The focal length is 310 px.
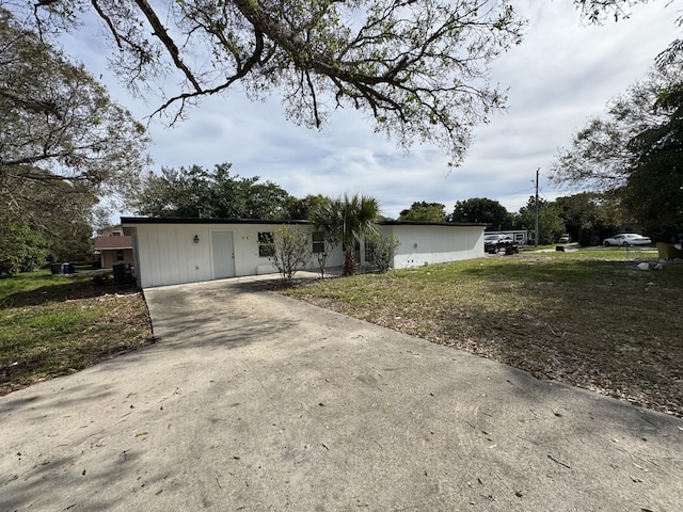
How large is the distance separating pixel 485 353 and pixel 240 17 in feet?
21.9

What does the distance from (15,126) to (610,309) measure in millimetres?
14950

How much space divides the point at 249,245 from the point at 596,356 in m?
11.6

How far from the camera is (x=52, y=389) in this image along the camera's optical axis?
329 centimetres

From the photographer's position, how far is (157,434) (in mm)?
2379

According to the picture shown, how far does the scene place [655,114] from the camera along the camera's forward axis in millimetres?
13305

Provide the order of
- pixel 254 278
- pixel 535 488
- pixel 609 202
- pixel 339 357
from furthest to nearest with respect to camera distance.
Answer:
pixel 609 202 > pixel 254 278 > pixel 339 357 > pixel 535 488

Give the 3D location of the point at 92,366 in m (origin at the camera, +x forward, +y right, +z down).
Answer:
(3.92, -3.16, 1.40)

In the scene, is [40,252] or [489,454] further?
[40,252]

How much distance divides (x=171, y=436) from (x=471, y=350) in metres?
3.42

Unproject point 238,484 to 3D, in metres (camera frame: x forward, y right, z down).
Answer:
(1.85, -0.62, 1.37)

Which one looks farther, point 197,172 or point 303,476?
point 197,172

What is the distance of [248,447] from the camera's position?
220 centimetres

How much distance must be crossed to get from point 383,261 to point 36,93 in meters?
11.6

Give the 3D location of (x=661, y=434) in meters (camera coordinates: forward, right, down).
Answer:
(2.20, 2.28, 1.27)

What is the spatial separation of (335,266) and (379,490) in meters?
14.5

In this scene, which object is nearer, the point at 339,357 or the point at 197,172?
the point at 339,357

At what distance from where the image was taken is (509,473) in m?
1.89

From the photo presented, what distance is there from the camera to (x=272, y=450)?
7.10 ft

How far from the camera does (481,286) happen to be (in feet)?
28.7

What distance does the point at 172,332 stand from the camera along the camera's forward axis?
17.2ft

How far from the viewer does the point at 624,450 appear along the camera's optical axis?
2049 mm

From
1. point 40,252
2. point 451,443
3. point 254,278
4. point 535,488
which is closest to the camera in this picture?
point 535,488
